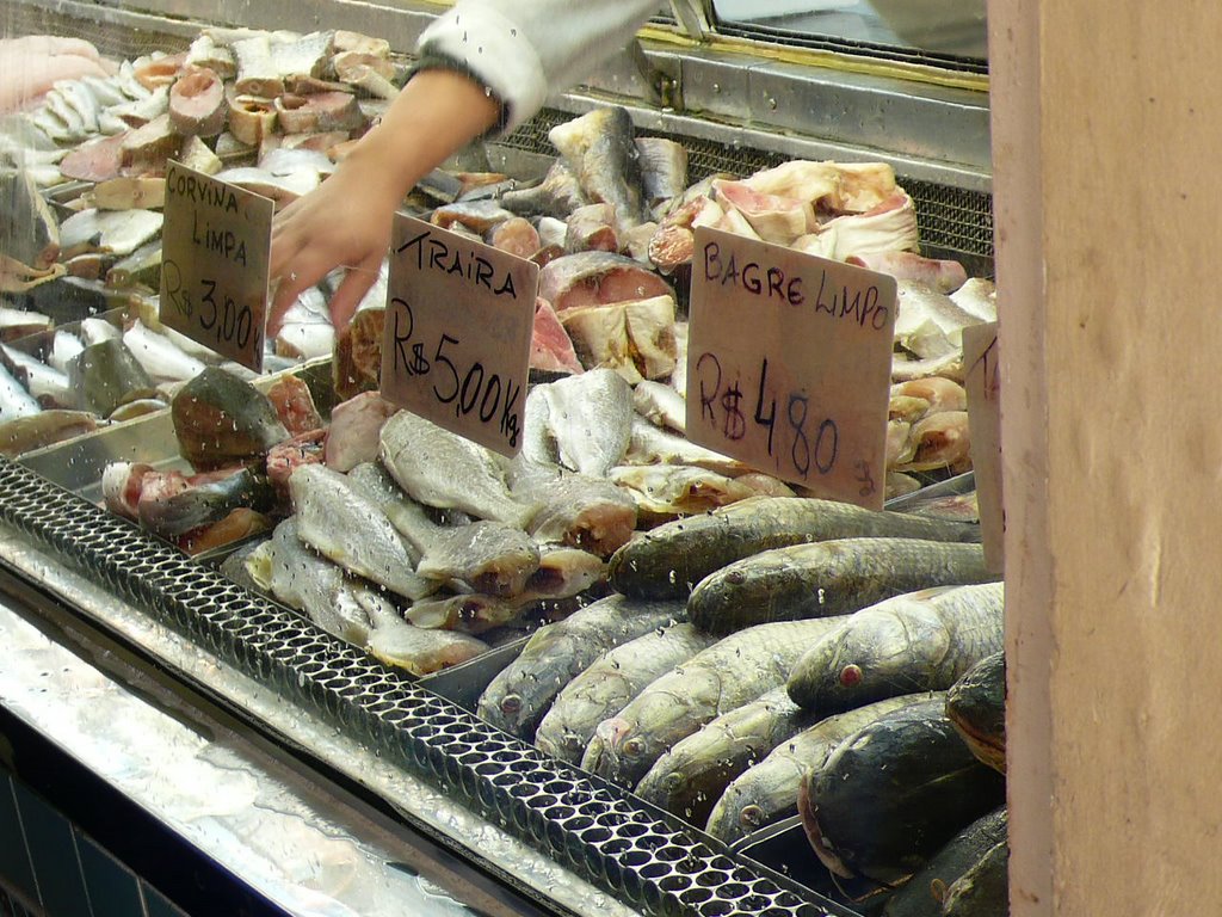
Input: I need the width of the cardboard price tag at <792, 364>.
Output: 0.17 m
Input: Find the distance between the silver fish at <613, 685> and the cardboard price tag at <792, 364>.
Output: 0.37 m
Input: Which is farther from the spot the photo was taken from, the cardboard price tag at <792, 364> or the whole fish at <757, 533>?
Output: The whole fish
